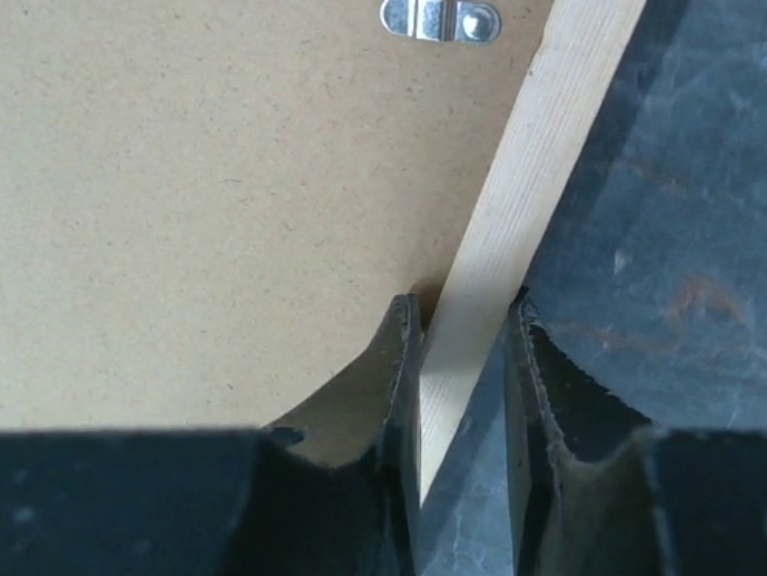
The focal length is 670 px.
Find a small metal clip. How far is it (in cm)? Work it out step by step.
Pixel: (432, 19)
Opposite edges: (380, 13), (501, 26)
Span in pixels = sqrt((501 - 380)^2 + (26 - 13)^2) = 122 px
Physical span ≈ 2.4 cm
Depth = focal length * physical span / span in pixels = 670 * 2.4 / 122 = 13.2 cm
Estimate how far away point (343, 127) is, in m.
0.142
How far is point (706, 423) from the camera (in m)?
0.163
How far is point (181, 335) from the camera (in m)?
0.170
